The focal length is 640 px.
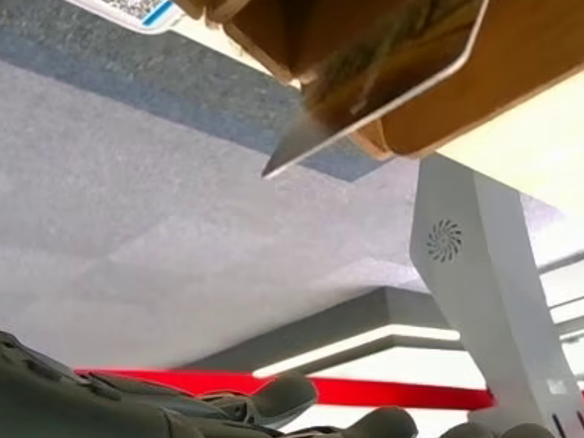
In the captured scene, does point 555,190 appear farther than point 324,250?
No

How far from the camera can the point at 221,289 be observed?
3.461 metres

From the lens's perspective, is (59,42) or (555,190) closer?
(555,190)

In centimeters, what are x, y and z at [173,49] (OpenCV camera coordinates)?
(-28.9, -42.5, 165.5)

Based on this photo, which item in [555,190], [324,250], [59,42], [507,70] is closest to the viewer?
[507,70]

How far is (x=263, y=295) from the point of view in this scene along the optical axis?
3.641 m

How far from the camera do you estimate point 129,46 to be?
1.640 m

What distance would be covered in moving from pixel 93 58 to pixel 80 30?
0.110 metres

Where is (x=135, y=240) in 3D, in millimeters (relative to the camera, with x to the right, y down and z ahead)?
(-644, 91, 2788)

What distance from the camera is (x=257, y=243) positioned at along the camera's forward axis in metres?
2.943

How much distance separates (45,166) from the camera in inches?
85.02

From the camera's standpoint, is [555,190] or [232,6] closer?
[232,6]

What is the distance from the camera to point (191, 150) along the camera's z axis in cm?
213.0

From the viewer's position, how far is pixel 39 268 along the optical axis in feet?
9.782

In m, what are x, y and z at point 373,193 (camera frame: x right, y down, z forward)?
(0.336, -0.105, 2.570)

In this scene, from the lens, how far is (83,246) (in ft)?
9.145

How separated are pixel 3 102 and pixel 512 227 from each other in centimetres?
138.2

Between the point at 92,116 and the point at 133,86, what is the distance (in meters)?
0.195

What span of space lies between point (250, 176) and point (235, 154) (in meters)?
0.177

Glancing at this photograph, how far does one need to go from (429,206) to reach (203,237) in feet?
4.889

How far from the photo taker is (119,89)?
1802mm

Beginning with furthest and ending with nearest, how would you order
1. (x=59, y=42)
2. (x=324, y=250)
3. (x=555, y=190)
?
(x=324, y=250)
(x=59, y=42)
(x=555, y=190)

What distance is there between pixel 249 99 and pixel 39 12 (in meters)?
0.591
